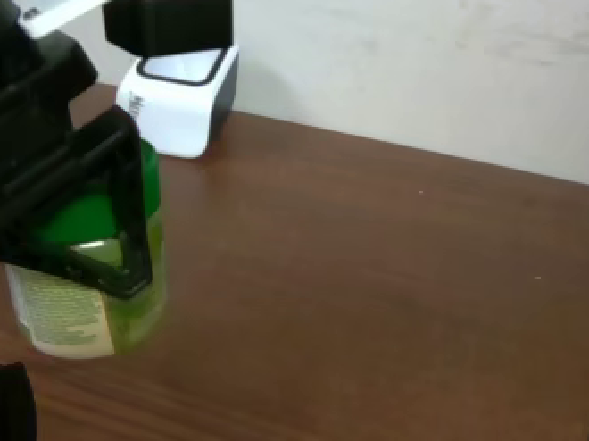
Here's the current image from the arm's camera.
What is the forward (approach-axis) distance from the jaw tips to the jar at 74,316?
Projected onto the approach axis, the distance from the fingertips to the jar at 74,316 comes to 12.5 centimetres.
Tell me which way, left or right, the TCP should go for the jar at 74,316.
To reach the jar at 74,316, the hand has to go left.
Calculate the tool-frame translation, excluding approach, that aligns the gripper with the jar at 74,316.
The sideways and vertical offset from the gripper's axis to the jar at 74,316 is 9.8 centimetres to the left and 7.8 centimetres down.
